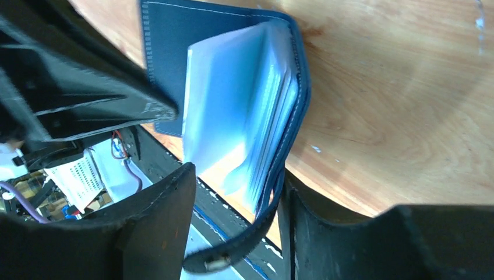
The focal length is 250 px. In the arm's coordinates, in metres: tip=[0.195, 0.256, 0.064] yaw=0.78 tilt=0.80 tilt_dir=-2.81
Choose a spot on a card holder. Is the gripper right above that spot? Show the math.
Card holder: at (180, 21)
Where the gripper would land: (285, 135)
Error right in the image ≈ -0.051 m
Error up in the image ≈ 0.075 m
Image right, in the arm's axes = (cos(yaw), sin(yaw)) = (cos(0.78), sin(0.78)) = (0.711, 0.703)
Image up, in the arm's axes = (-sin(yaw), cos(yaw)) = (-0.703, 0.711)
Move = error right × image right + error up × image up = -0.051 × (0.711, 0.703) + 0.075 × (-0.703, 0.711) = (-0.089, 0.017) m
Target = tip + move = (0.195, 0.256) + (-0.089, 0.017) = (0.106, 0.273) m
Distance to move = √((-0.089)² + 0.017²) = 0.091 m
Lined up (within 0.02 m)? 0.091 ≥ 0.02, so no
